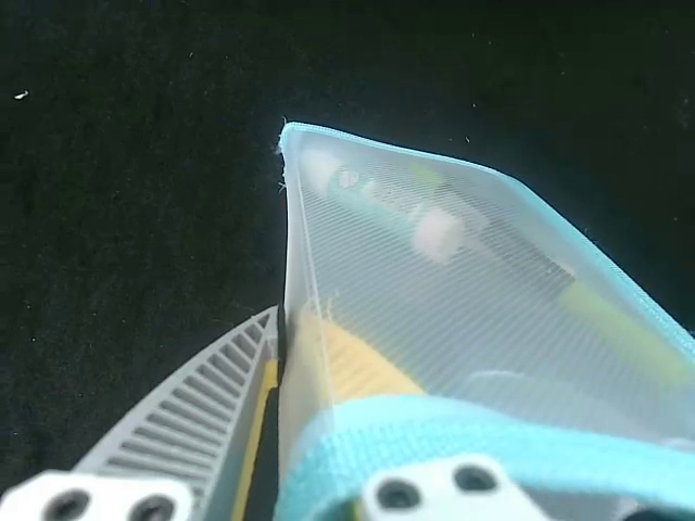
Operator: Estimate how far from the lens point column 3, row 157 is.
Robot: 10.1 inches
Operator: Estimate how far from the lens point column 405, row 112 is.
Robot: 10.8 inches
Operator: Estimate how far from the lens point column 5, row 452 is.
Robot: 9.8 inches
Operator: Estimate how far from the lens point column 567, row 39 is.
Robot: 11.1 inches
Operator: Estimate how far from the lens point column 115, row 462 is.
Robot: 3.3 inches
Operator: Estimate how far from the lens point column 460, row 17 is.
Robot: 10.9 inches
